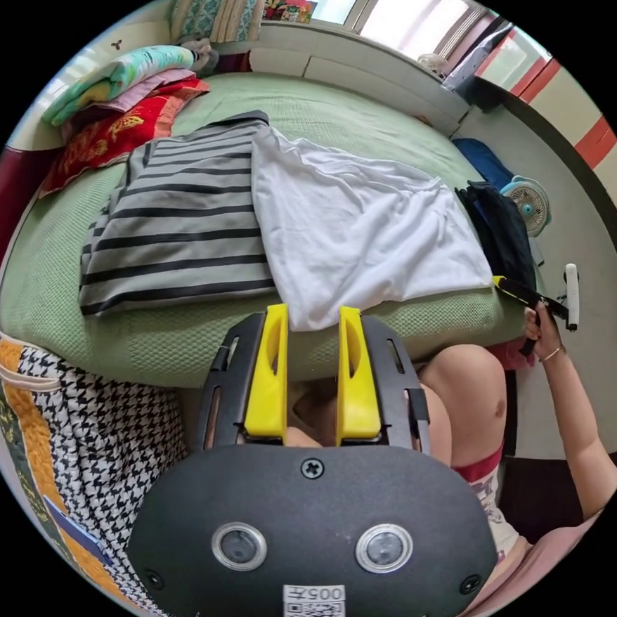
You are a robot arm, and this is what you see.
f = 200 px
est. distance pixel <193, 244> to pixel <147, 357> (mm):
185
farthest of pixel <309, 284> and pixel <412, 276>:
pixel <412, 276>
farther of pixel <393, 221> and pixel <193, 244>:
pixel <393, 221>
